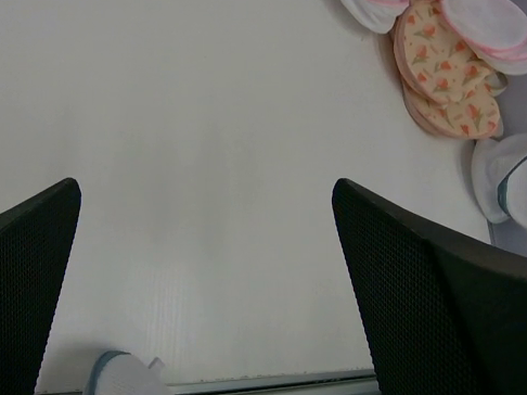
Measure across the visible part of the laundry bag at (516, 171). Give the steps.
True span ≈ 14.8 cm
Endpoints: (516, 135), (516, 220)
Span in pixels = 220 - 135 = 85 px
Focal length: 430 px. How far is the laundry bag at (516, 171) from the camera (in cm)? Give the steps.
Depth = focal length × true span / span in pixels = 430 × 14.8 / 85 = 74.9 cm
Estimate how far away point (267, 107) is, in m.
0.55
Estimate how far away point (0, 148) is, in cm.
37.2
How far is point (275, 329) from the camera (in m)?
0.47
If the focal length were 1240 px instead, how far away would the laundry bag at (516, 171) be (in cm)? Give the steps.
Depth = focal length × true span / span in pixels = 1240 × 14.8 / 85 = 215.9 cm
